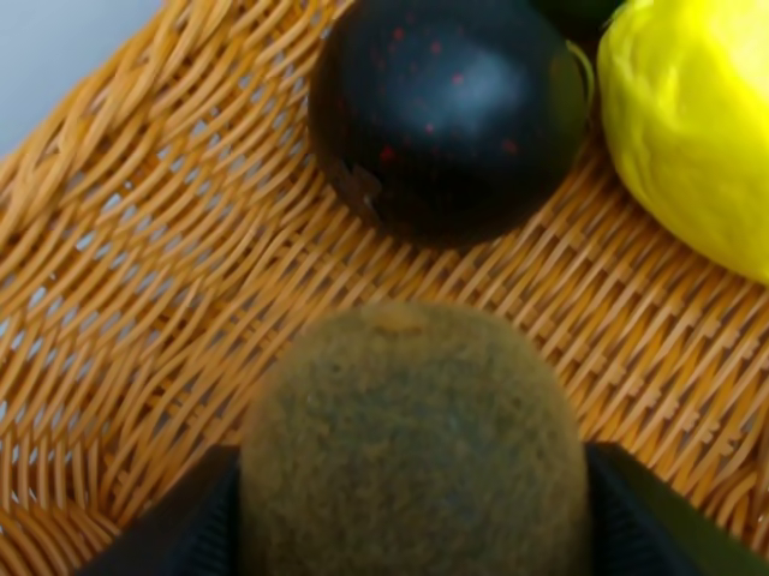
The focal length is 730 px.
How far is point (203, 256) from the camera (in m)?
0.182
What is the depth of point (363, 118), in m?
0.148
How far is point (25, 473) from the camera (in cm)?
16.2
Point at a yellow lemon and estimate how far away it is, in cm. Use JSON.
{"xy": [696, 133], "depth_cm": 15.0}
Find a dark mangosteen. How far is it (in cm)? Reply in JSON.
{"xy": [446, 113], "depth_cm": 14.2}
